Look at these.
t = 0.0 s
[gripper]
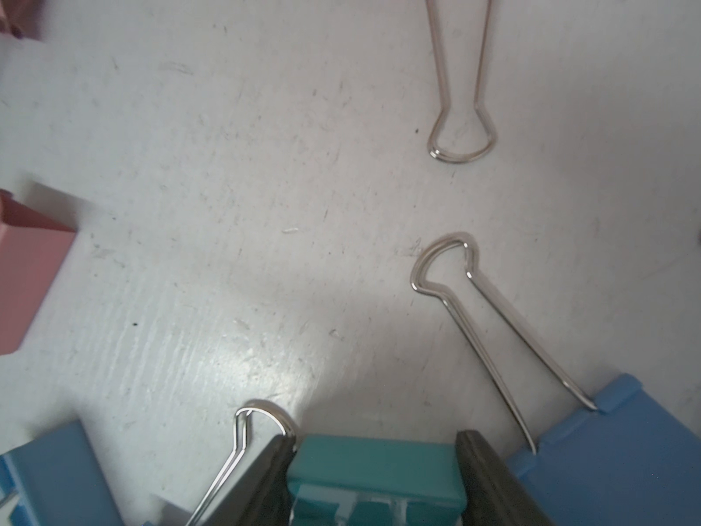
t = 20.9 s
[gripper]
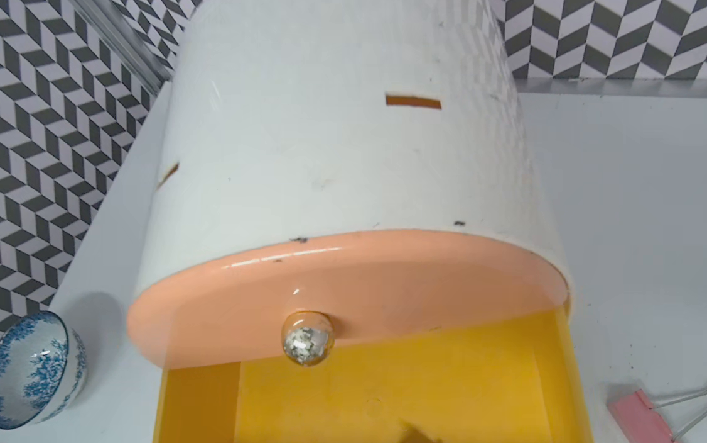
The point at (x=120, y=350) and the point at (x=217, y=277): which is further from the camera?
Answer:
Between the point at (x=120, y=350) and the point at (x=217, y=277), the greater distance from the camera belongs to the point at (x=120, y=350).
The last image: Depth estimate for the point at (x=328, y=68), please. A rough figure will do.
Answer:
In camera coordinates, the point at (x=328, y=68) has a depth of 192 millimeters.
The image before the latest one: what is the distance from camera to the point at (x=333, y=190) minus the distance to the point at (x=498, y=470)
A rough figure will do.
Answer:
Relative to the camera, the point at (x=333, y=190) is deeper than the point at (x=498, y=470) by 23 millimeters.
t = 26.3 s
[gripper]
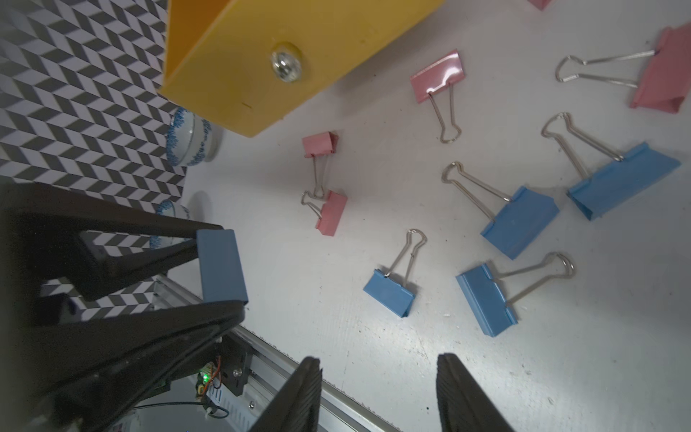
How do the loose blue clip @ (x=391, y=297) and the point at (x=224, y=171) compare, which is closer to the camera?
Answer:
From the camera's viewpoint, the closer of the loose blue clip @ (x=391, y=297) and the point at (x=224, y=171) is the loose blue clip @ (x=391, y=297).
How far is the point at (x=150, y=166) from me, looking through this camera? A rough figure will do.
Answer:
By my estimate, the point at (x=150, y=166) is 561 millimeters from the camera.
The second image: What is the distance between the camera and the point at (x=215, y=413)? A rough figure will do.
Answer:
The range from the camera to the point at (x=215, y=413) is 265 millimeters.
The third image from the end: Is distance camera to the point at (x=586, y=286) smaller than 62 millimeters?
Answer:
no
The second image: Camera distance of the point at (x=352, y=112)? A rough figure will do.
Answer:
The depth of the point at (x=352, y=112) is 177 millimeters.
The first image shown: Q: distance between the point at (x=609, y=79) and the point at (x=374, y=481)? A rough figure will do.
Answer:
As the crow flies, the point at (x=609, y=79) to the point at (x=374, y=481) is 124 millimeters.
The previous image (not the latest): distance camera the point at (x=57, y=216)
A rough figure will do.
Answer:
In camera coordinates, the point at (x=57, y=216) has a depth of 589 millimeters.
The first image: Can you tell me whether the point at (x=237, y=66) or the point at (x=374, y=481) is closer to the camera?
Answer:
Looking at the point at (x=237, y=66) and the point at (x=374, y=481), what sits nearer the lens is the point at (x=374, y=481).
